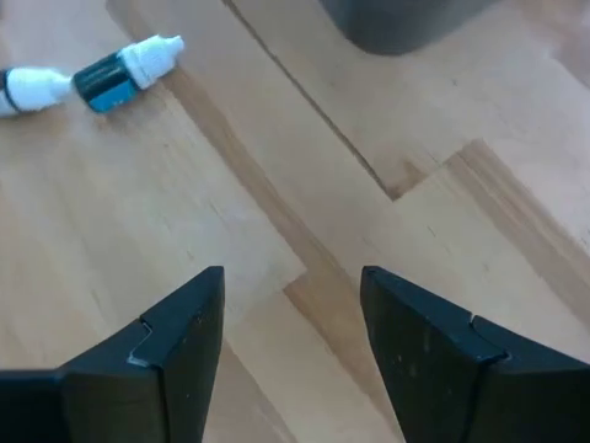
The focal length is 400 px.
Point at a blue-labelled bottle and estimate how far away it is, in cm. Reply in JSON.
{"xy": [111, 81], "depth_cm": 16.3}
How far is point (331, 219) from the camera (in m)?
0.16
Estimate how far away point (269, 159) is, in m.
0.17
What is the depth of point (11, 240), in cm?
17.8
